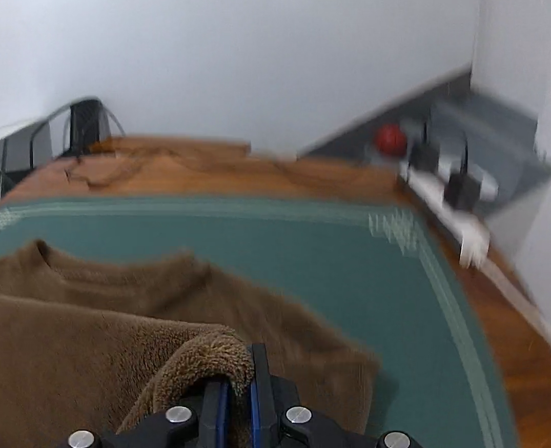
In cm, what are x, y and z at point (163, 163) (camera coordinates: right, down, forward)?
(-22.7, -13.0, 61.6)

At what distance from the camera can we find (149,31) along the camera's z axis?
153.8cm

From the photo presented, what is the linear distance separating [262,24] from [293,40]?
19.5cm

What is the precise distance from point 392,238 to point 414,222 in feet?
0.228

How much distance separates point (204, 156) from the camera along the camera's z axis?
0.646 m

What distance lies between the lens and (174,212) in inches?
17.49

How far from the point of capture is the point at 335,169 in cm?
60.7

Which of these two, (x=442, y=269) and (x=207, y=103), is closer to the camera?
(x=442, y=269)

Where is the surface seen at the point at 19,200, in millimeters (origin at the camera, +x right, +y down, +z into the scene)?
(-524, -71, 497)

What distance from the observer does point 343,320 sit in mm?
294

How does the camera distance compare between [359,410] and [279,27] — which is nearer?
[359,410]

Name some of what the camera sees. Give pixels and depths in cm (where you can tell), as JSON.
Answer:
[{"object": "sweater", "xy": [29, 341]}, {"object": "wooden table", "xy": [517, 361]}, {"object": "white power strip", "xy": [451, 212], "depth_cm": 44.1}, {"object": "green mat", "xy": [287, 248], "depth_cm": 38.3}]

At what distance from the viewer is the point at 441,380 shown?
0.235m

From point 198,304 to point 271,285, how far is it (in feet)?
0.272

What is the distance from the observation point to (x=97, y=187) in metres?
0.528

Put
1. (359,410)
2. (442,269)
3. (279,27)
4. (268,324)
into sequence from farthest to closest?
(279,27) → (442,269) → (268,324) → (359,410)

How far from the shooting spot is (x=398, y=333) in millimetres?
281

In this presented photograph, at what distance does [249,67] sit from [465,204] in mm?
1598
